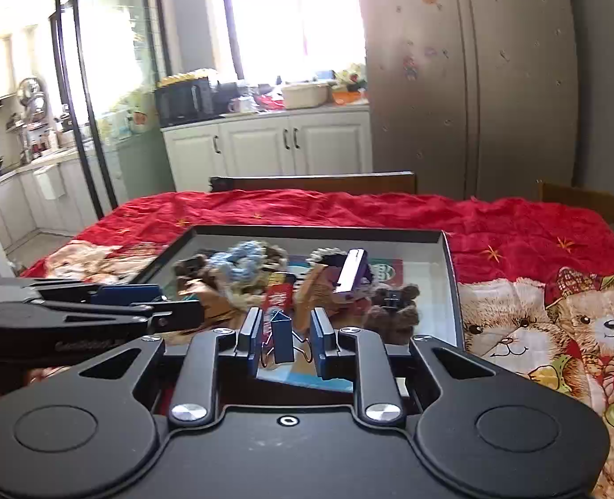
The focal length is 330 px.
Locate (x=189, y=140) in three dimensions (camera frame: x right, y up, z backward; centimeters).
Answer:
(-74.9, 69.5, -193.8)

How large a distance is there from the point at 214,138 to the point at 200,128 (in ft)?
0.38

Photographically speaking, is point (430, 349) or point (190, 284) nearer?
point (430, 349)

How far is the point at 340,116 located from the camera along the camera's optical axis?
1612mm

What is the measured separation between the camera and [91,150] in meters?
1.60

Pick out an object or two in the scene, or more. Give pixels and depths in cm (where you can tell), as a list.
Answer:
- dark blue binder clip [283,340]
- purple box [352,274]: 30.3 cm

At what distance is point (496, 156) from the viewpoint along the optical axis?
1.14 m

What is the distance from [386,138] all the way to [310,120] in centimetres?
56.1

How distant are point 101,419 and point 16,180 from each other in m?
4.02

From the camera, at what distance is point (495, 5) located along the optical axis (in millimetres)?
837

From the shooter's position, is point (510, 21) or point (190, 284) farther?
point (510, 21)

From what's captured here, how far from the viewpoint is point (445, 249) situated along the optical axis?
12.89 inches

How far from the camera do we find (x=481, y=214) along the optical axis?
0.45 metres

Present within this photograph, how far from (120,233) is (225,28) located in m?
2.09

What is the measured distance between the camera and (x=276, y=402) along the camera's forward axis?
0.21 meters

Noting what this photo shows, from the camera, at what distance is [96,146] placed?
5.149 ft

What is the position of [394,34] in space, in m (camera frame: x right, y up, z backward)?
(0.345, 0.809, -1.033)

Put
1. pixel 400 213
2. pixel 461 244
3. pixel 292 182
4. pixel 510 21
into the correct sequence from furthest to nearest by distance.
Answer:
pixel 510 21 → pixel 292 182 → pixel 400 213 → pixel 461 244
